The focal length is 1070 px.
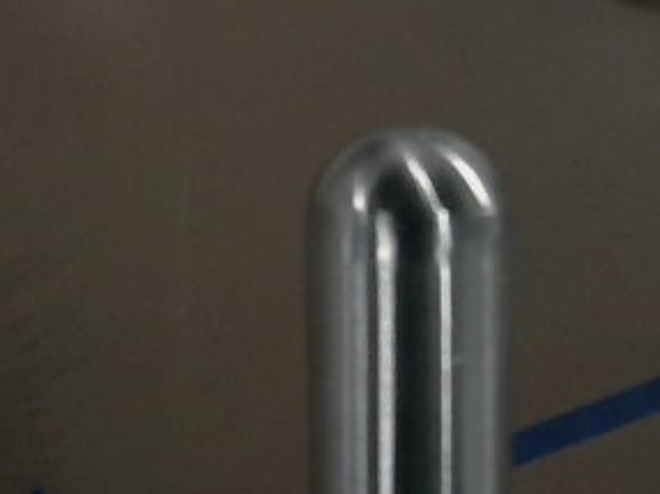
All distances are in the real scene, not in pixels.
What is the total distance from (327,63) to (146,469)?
4.97 inches

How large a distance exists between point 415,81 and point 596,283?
0.08 m

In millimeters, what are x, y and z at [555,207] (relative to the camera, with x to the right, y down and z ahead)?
(63, -11, 298)

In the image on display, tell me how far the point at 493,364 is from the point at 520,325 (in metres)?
0.20

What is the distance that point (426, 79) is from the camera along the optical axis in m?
0.30

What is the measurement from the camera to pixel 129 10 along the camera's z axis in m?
0.31

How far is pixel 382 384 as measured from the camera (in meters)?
0.10

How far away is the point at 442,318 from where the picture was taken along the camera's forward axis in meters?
0.10

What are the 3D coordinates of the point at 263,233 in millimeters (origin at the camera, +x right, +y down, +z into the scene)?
(-19, -4, 304)

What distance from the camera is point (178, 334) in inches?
12.02

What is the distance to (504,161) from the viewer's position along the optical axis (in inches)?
11.80

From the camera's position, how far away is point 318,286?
105 mm

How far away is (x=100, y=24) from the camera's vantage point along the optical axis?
31.3 centimetres

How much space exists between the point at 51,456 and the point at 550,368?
0.14 m

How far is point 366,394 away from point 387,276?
0.01m

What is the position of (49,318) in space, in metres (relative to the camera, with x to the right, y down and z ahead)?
(-0.080, 0.020, 0.309)

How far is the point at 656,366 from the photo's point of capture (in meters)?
0.29

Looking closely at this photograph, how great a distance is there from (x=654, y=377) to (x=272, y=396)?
0.10 metres
